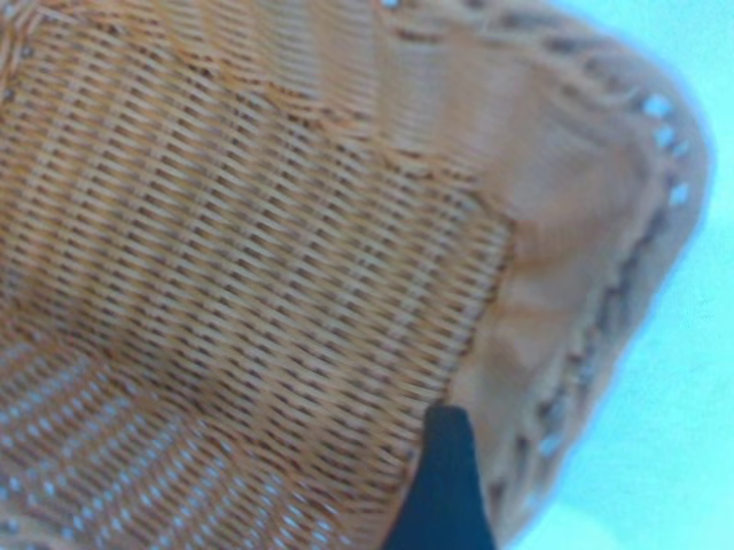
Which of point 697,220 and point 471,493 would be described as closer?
point 471,493

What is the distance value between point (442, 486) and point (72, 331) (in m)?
0.227

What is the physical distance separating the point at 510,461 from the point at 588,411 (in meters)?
0.023

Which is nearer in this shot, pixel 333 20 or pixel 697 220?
pixel 697 220

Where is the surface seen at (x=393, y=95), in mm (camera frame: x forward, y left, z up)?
(230, -11, 61)

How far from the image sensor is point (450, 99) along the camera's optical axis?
0.213 meters

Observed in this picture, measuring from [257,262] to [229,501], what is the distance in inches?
3.45

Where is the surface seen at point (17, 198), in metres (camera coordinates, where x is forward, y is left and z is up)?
(0.289, 0.141, 0.033)

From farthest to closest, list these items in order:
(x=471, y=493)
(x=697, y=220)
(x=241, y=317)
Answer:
(x=241, y=317), (x=697, y=220), (x=471, y=493)

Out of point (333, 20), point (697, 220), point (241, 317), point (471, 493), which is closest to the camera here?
point (471, 493)

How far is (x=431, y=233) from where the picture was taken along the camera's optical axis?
0.256m

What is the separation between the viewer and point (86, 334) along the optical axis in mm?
283

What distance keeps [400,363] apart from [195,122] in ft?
0.403

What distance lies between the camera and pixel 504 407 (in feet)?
0.618

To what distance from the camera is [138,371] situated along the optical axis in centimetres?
27.9

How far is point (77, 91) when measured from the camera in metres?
0.284

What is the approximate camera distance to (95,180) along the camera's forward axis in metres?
0.282

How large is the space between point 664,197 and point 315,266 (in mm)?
134

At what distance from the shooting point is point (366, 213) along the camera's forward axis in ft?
0.854

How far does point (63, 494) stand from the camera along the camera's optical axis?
0.227 m

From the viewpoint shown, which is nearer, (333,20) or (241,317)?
(333,20)

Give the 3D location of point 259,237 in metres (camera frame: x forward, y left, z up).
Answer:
(0.268, 0.039, 0.016)
